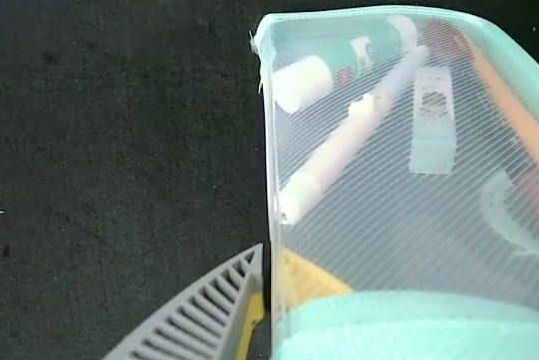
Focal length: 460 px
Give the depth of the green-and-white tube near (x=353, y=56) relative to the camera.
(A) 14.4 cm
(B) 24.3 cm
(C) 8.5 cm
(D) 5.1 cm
B
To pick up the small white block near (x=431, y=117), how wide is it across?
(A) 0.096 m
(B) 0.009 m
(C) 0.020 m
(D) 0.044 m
C
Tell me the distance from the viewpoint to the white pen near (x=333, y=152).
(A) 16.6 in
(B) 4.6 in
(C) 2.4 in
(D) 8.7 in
D
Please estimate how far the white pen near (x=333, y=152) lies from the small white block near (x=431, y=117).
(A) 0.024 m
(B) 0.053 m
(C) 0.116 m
B
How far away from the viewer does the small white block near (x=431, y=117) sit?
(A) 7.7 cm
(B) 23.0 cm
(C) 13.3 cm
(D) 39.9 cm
B
